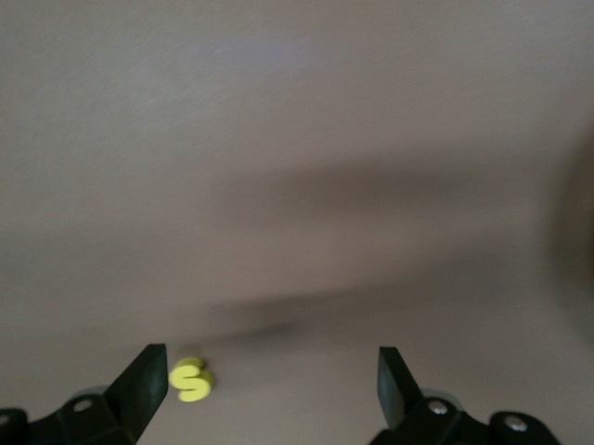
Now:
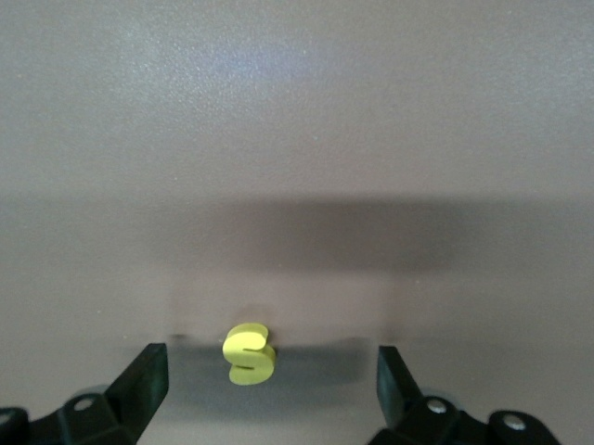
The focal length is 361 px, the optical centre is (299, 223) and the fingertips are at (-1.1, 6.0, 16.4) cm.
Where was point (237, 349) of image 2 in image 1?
[179, 377]
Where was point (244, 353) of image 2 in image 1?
[186, 380]
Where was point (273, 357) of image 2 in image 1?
[209, 378]
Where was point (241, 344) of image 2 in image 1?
[182, 374]
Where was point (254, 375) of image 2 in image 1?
[195, 394]
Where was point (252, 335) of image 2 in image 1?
[189, 367]
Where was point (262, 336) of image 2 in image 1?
[197, 367]
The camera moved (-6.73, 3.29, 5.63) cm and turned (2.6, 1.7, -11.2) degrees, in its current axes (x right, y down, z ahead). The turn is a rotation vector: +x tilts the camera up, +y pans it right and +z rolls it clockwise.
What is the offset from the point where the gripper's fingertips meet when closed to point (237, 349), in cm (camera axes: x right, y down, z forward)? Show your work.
Match in image 1: (179, 377)
Lens distortion: small
With the camera's turn undone = (179, 377) rotated by (-2.6, -1.7, 11.2) degrees = (134, 370)
Shift in x = 134 − 237 = -103 px
Pixels from centre = 134 − 299 = -165 px
Depth = (focal length × move right − pixels from centre × move ahead) / shift = (361 × (-6.73) − (-165) × 5.63) / (-103) = (-2429.53 − (-928.95)) / (-103) = -1500.58 / (-103) = 14.6 cm
Right of the camera = (x − centre x) × depth / focal length = (237 − 299) × 14.6 / 361 = -2.5 cm
Down from the camera = (y − centre y) × depth / focal length = (349 − 223) × 14.6 / 361 = 5.1 cm
Offset = (right, down, depth) − fingertips = (-2.5, 5.1, 14.6) − (-1.1, 6.0, 16.4) = (-1.4, -0.9, -1.8) cm
Would closing now pinch that exact spot? maybe
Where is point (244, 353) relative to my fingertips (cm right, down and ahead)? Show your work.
Match in image 1: (186, 380)
Lens distortion: small
With the camera's turn undone = (186, 380) rotated by (-2.6, -1.7, 11.2) degrees = (141, 375)
Shift in x = 141 − 244 = -103 px
Pixels from centre = 141 − 299 = -158 px
Depth = (focal length × move right − pixels from centre × move ahead) / shift = (361 × (-6.73) − (-158) × 5.63) / (-103) = (-2429.53 − (-889.54)) / (-103) = -1539.99 / (-103) = 15.0 cm
Right of the camera = (x − centre x) × depth / focal length = (244 − 299) × 15.0 / 361 = -2.3 cm
Down from the camera = (y − centre y) × depth / focal length = (353 − 223) × 15.0 / 361 = 5.4 cm
Offset = (right, down, depth) − fingertips = (-2.3, 5.4, 15.0) − (-1.1, 6.0, 16.4) = (-1.2, -0.6, -1.4) cm
Would closing now pinch that exact spot? yes
